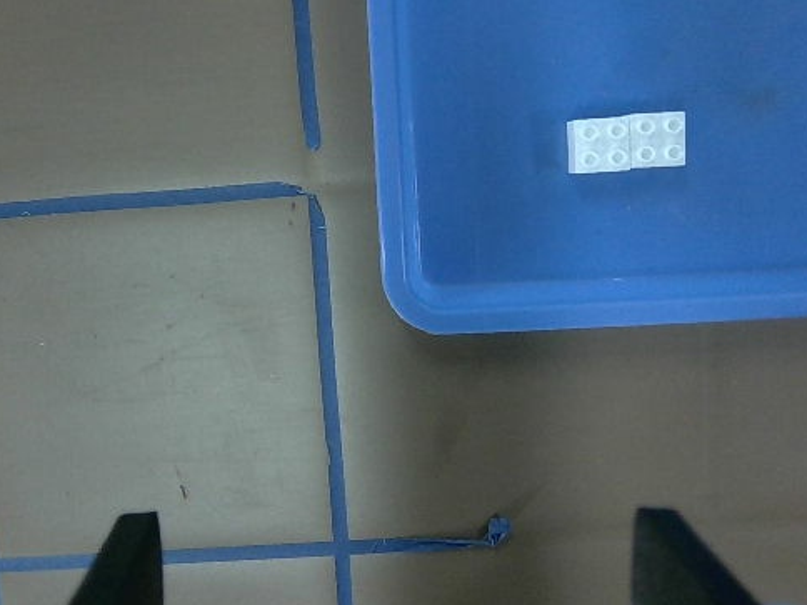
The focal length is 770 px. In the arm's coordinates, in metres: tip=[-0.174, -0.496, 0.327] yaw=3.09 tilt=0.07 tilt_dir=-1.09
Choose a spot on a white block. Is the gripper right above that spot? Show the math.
White block: at (657, 134)
Spot straight below the gripper: (383, 302)
Offset right in the image ≈ 0.164 m
Offset up in the image ≈ 0.102 m
Image right, in the arm's axes = (cos(yaw), sin(yaw)) = (cos(3.09), sin(3.09)) = (-0.999, 0.052)
Image up, in the arm's axes = (-sin(yaw), cos(yaw)) = (-0.052, -0.999)
Move = offset right × image right + offset up × image up = 0.164 × (-0.999, 0.052) + 0.102 × (-0.052, -0.999) = (-0.169, -0.093) m
Goal = tip + move = (-0.174, -0.496) + (-0.169, -0.093) = (-0.343, -0.589) m
Length of the move = √((-0.169)² + (-0.093)²) = 0.193 m
Lined up (within 0.02 m)? 0.193 ≥ 0.02, so no
